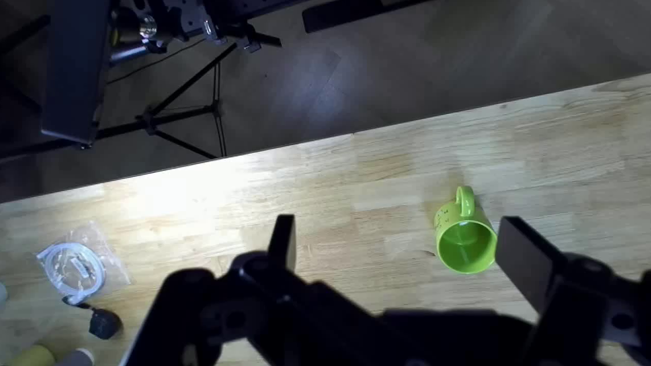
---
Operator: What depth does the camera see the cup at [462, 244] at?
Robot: 623 mm
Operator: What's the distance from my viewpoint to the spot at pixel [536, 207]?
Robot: 598 mm
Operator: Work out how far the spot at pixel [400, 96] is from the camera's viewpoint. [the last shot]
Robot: 1303 mm
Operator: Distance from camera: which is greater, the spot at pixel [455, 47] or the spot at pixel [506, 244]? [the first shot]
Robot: the spot at pixel [455, 47]
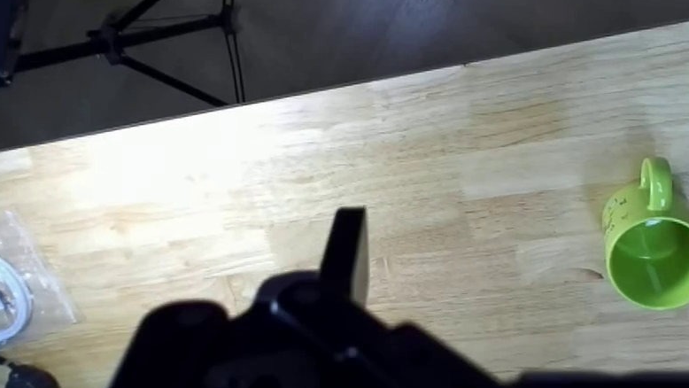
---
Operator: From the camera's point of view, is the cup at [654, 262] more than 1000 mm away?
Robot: no
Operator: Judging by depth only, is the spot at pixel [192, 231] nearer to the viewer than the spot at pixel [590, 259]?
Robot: no
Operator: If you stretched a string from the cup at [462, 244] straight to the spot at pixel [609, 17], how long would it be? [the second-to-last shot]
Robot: 996 mm
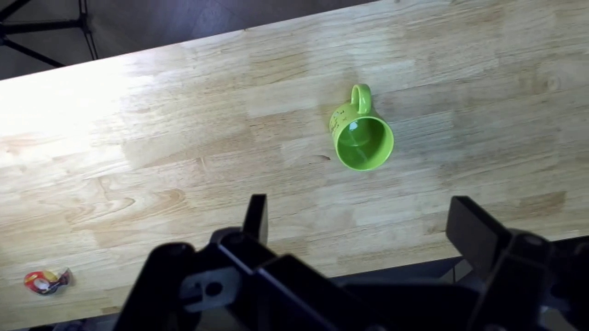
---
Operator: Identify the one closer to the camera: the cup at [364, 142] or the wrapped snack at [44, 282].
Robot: the cup
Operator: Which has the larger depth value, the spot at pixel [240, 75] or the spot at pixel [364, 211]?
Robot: the spot at pixel [364, 211]
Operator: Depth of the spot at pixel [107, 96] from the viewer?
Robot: 551 mm
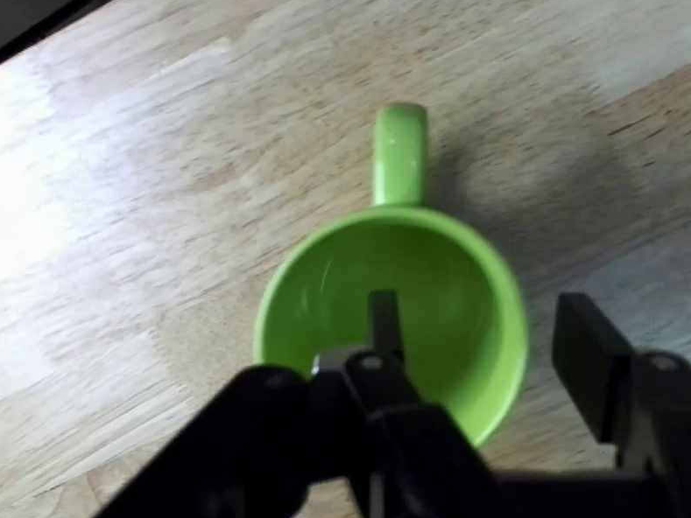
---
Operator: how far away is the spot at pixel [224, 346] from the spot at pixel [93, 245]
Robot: 78 mm
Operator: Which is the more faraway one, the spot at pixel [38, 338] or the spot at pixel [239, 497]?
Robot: the spot at pixel [38, 338]
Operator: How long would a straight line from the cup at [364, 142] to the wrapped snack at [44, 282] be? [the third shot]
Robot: 701 mm
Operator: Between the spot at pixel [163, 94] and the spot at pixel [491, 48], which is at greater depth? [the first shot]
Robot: the spot at pixel [163, 94]
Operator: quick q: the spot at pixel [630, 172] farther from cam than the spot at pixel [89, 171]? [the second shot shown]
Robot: no
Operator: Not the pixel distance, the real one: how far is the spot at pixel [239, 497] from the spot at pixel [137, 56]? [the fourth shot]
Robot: 244 mm
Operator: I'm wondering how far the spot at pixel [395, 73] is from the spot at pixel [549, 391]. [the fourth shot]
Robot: 160 mm
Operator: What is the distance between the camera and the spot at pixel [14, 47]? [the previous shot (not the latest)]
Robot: 805 mm
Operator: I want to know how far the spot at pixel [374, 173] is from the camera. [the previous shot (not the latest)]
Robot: 620 mm
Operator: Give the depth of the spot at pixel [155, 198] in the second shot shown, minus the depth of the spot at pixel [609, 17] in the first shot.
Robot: -345 mm
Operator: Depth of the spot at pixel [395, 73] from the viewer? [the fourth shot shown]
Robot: 281 mm
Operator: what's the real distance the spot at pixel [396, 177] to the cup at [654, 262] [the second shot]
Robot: 267 mm
